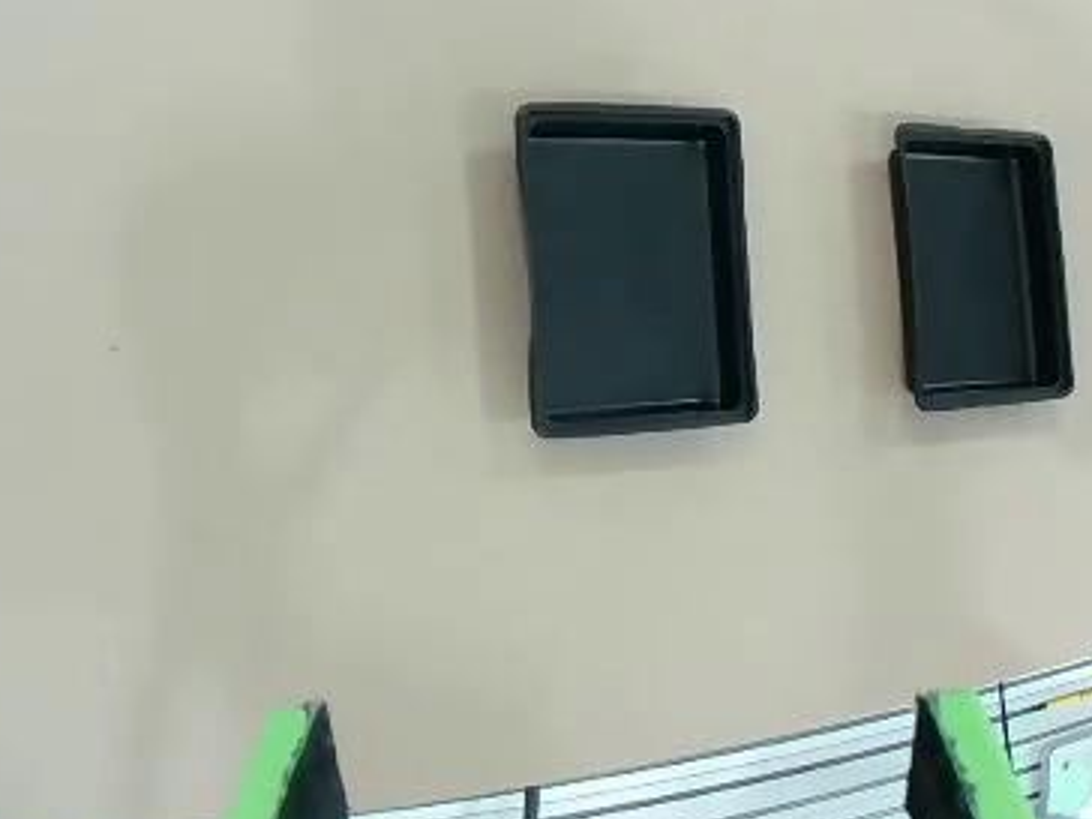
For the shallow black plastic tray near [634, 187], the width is 129 mm.
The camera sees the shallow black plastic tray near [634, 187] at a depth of 646 mm.
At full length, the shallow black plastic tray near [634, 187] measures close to 189 mm.
